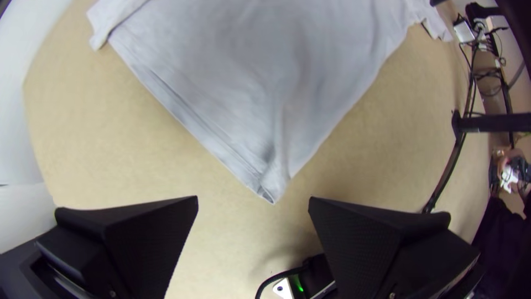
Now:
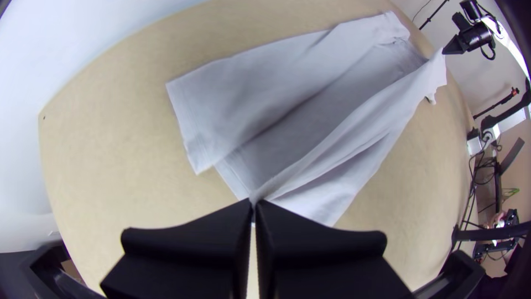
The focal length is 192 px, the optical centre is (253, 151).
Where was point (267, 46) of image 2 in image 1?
out of view
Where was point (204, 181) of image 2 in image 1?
[103, 55]
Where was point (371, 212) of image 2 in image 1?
[268, 42]
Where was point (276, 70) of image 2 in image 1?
out of view
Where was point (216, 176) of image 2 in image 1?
[110, 49]
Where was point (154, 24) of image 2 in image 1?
out of view
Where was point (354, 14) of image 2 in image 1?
out of view
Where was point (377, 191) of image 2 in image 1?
[275, 22]
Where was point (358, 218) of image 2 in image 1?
[244, 48]
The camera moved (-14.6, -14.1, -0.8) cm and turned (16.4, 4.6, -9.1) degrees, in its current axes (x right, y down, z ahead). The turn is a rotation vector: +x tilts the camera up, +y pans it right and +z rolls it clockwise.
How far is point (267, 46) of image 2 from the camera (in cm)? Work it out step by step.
In image 1: out of view, so can't triangulate
Estimated depth ~ 25.6 cm
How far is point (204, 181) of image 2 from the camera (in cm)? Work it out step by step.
In image 1: (103, 55)
Lens distortion: too large to triangulate
Estimated depth ~ 19.9 cm
